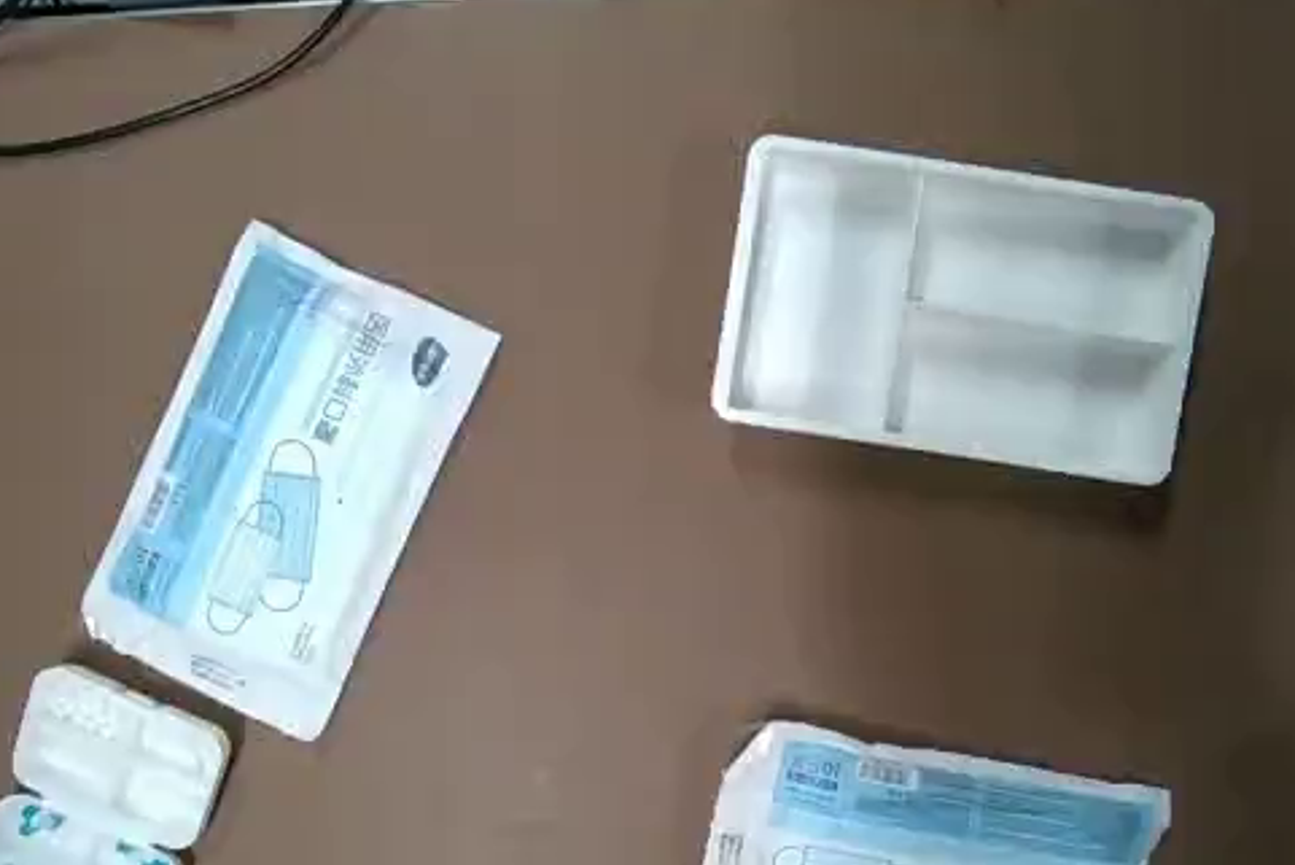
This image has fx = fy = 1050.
* **width of the lid at x=133, y=763:** 8 centimeters
* **the lid at x=133, y=763 range from camera:** 57 centimeters
* **length of the lid at x=133, y=763:** 11 centimeters
